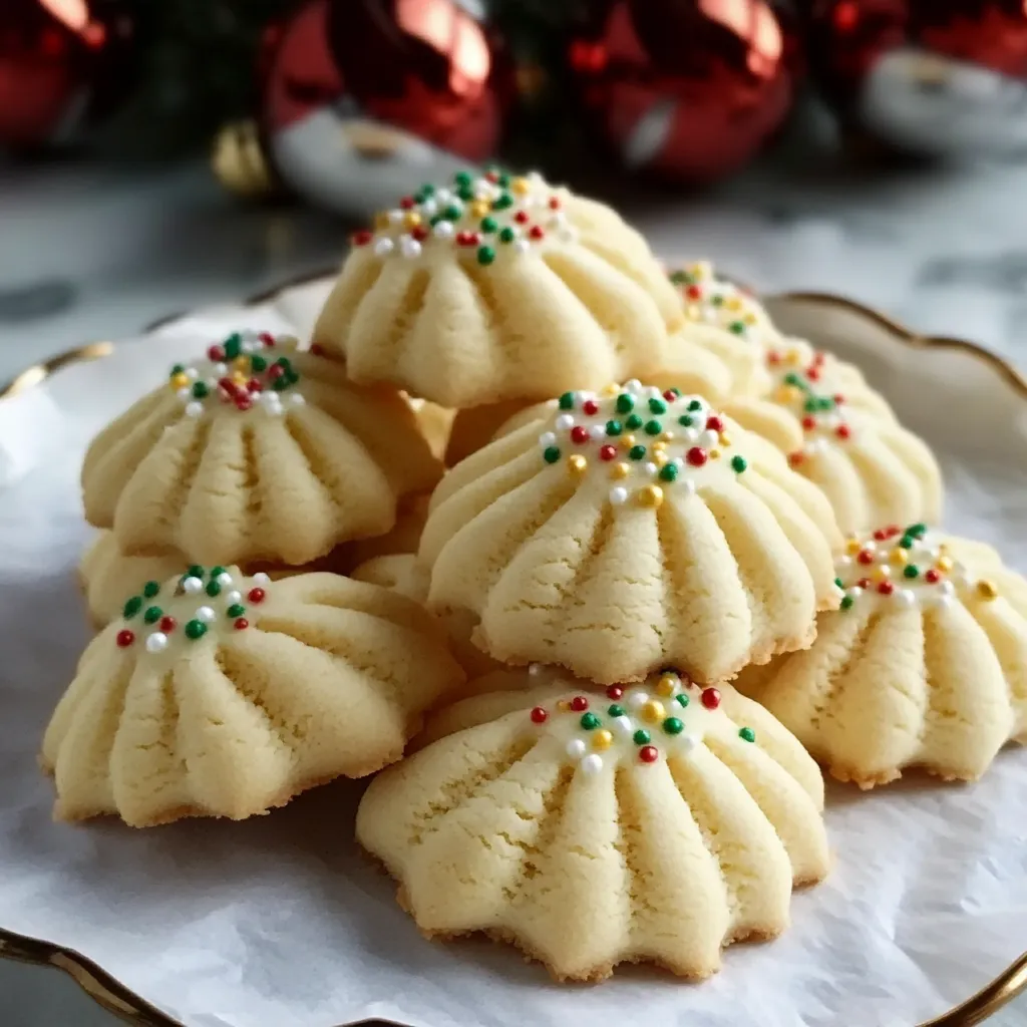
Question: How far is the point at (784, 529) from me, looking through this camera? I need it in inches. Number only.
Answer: 9.2

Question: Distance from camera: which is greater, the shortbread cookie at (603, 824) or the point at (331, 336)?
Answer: point at (331, 336)

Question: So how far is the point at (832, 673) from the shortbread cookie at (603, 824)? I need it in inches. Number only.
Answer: 1.6

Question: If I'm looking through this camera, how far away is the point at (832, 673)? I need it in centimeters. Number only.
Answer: 24.3

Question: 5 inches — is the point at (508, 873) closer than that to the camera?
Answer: No.

